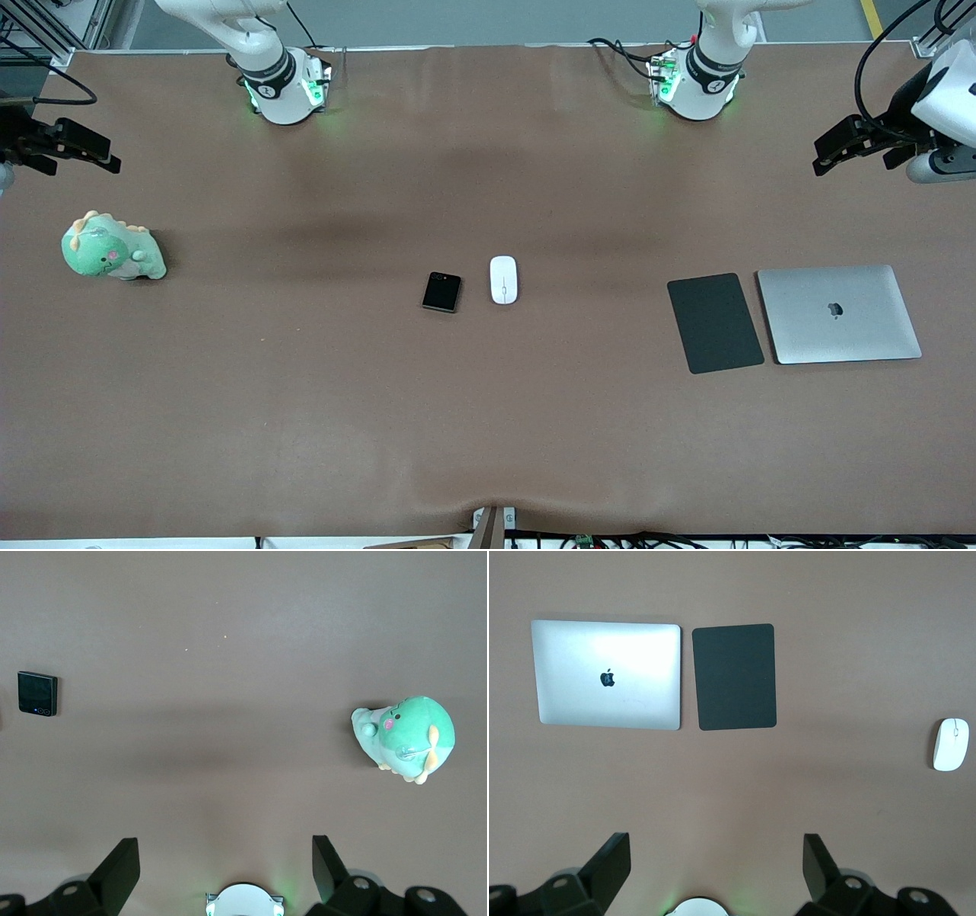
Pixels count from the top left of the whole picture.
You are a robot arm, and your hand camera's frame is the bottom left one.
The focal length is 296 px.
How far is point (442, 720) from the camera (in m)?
0.412
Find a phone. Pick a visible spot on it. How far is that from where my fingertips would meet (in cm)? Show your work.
Where the fingertips would meet: at (226, 842), depth ~ 16.4 cm
Phone: at (38, 693), depth ~ 59.9 cm
Ahead = object depth - fingertip depth = 59.9 - 16.4 = 43.5 cm
Right of the fingertips ~ -41.4 cm
Down from the fingertips ~ -14.4 cm
Straight-line distance = sqrt(ahead**2 + right**2 + down**2) = sqrt(43.5**2 + (-41.4)**2 + (-14.4)**2) = 61.8 cm
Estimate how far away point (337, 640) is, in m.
0.554
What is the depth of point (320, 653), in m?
0.562
